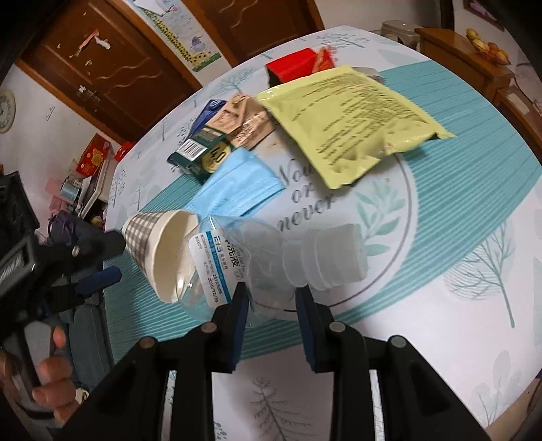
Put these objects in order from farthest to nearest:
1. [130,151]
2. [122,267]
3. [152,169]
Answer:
[130,151] > [152,169] > [122,267]

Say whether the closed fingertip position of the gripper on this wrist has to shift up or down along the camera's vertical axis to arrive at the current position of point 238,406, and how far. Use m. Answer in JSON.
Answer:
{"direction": "down", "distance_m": 0.117}

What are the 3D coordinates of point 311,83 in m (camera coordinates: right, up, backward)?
(0.041, 0.153, -0.170)

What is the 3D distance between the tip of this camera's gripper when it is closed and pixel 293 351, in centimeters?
5.5

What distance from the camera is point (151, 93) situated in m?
1.317

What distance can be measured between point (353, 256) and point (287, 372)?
0.110 metres

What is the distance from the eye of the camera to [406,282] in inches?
4.76

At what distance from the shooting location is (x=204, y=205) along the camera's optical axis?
7.23 inches

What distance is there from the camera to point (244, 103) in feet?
0.584

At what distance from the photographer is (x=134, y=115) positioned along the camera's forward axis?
1.421 m

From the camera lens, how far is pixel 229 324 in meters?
0.079

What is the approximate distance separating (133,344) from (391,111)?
0.376 meters

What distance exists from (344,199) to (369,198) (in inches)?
0.81

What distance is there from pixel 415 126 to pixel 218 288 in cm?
16.7

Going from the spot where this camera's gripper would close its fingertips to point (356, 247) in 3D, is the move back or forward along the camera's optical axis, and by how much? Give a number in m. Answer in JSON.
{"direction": "back", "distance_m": 0.044}

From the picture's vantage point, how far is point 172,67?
47.00 inches

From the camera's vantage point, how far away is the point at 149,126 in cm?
160.0

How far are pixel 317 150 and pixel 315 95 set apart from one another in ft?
0.218

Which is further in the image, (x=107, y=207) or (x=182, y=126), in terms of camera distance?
(x=107, y=207)

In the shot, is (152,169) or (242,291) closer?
(242,291)

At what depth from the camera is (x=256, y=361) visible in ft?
0.475

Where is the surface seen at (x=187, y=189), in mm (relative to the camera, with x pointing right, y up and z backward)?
(-104, 54, -240)

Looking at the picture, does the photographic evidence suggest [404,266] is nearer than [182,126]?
Yes

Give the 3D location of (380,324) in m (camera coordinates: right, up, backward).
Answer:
(0.076, -0.063, -0.120)

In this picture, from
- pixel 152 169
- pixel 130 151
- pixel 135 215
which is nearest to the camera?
pixel 135 215

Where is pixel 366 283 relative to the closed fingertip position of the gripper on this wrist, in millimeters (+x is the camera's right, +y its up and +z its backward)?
(66, 1, -4)

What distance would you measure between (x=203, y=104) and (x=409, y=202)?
357mm
